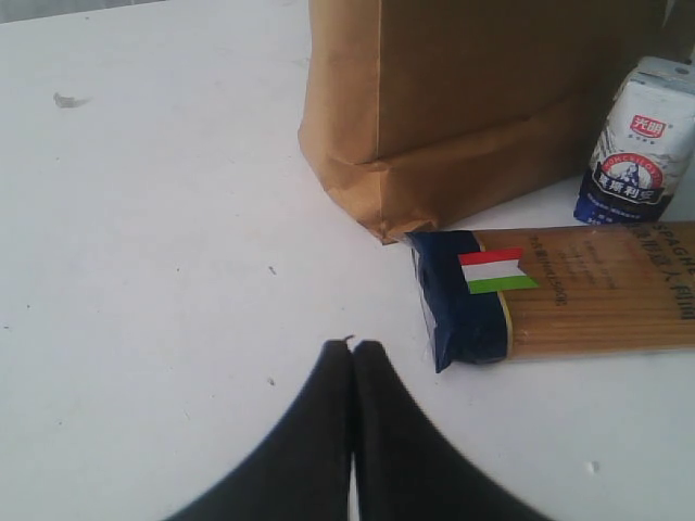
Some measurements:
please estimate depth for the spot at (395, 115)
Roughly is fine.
11in
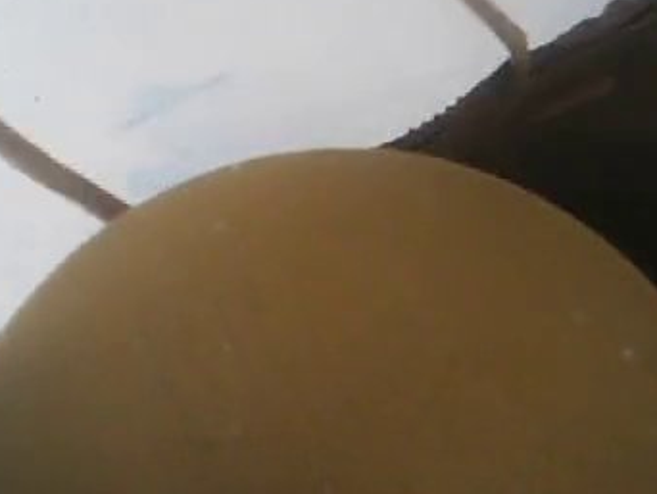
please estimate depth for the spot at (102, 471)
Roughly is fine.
3in
